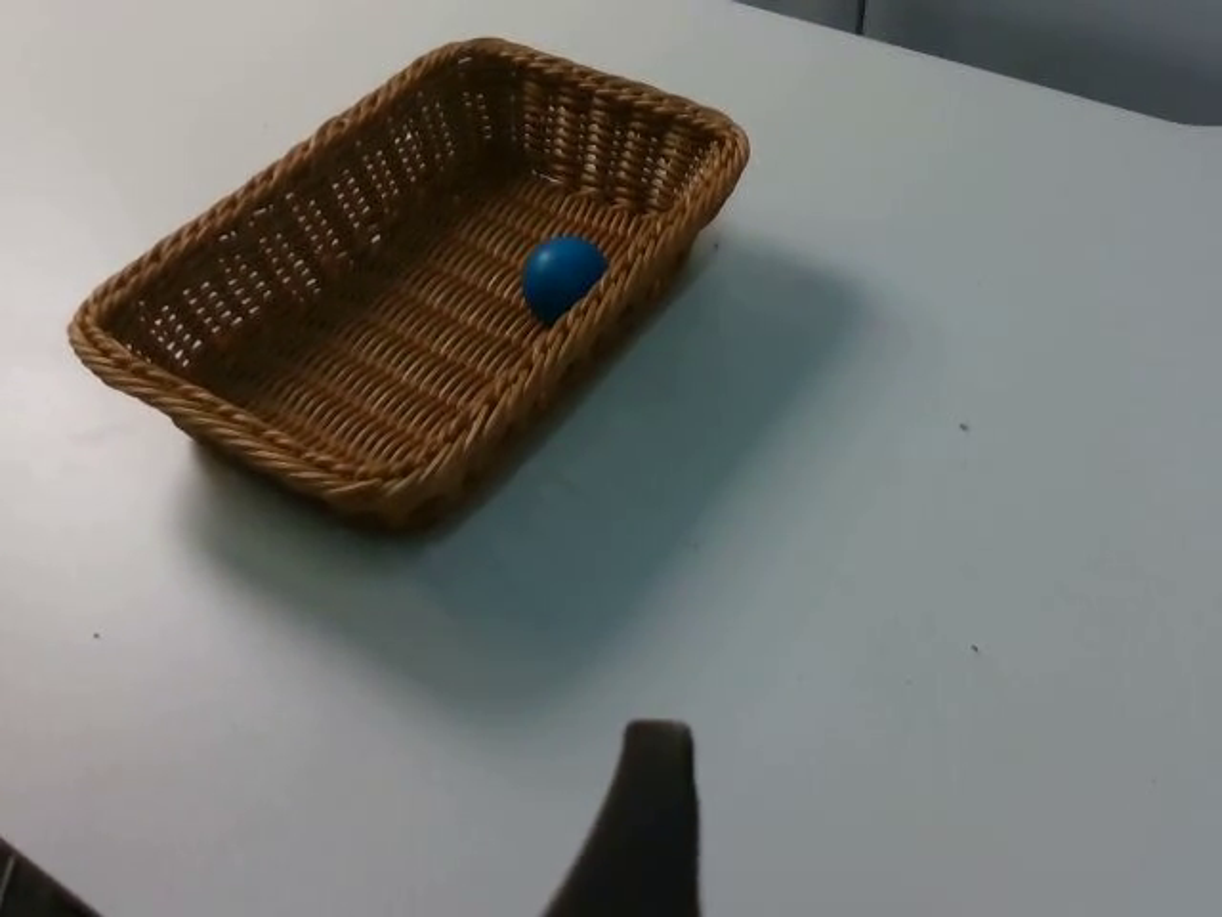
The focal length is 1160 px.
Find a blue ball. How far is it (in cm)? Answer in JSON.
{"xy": [566, 266], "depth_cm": 54.8}
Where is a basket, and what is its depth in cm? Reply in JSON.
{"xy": [333, 325], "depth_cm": 58.0}
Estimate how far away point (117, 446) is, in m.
0.542
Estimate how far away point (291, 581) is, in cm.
48.7
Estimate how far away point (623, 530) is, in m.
0.500
